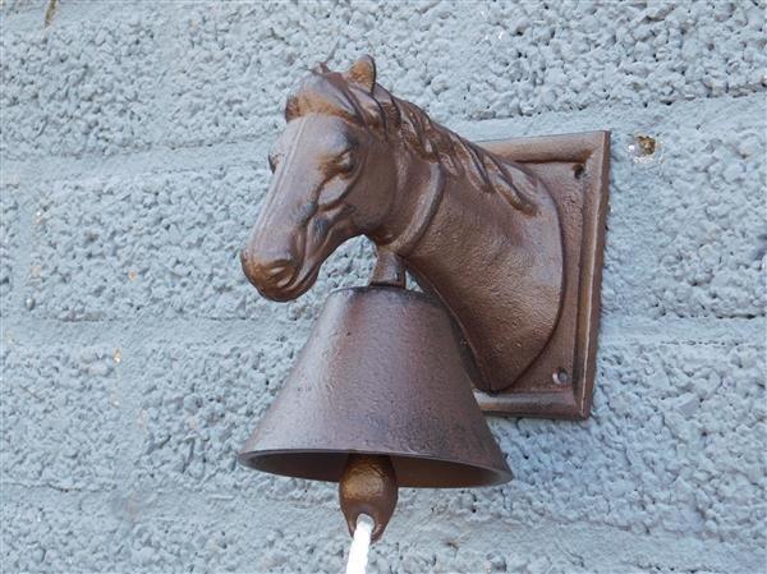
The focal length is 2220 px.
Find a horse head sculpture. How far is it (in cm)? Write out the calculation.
Position in the image: (410, 216)
Edge pixels: (283, 134), (559, 311)
Size in pixels = √((559 - 283)² + (311 - 134)²) = 328 px
Actual size ≈ 12.6 cm
Distance from the camera = focal length × actual size / size in pixels = 2220 × 12.6 / 328 = 85.3 cm
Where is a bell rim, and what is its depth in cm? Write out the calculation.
Position in the image: (410, 457)
Edge pixels: (237, 457), (513, 474)
Size in pixels = √((513 - 237)² + (474 - 457)²) = 277 px
Actual size ≈ 10.5 cm
Distance from the camera = focal length × actual size / size in pixels = 2220 × 10.5 / 277 = 84.2 cm
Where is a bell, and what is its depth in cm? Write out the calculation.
Position in the image: (380, 407)
Edge pixels: (244, 445), (469, 384)
Size in pixels = √((469 - 244)² + (445 - 384)²) = 233 px
Actual size ≈ 8.8 cm
Distance from the camera = focal length × actual size / size in pixels = 2220 × 8.8 / 233 = 83.8 cm
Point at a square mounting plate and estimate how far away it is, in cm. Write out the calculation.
Position in the image: (582, 275)
Edge pixels: (554, 416), (574, 134)
Size in pixels = √((574 - 554)² + (416 - 134)²) = 283 px
Actual size ≈ 11.5 cm
Distance from the camera = focal length × actual size / size in pixels = 2220 × 11.5 / 283 = 90.2 cm
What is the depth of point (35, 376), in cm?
105.9
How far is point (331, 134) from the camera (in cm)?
81.1
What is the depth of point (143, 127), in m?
1.06
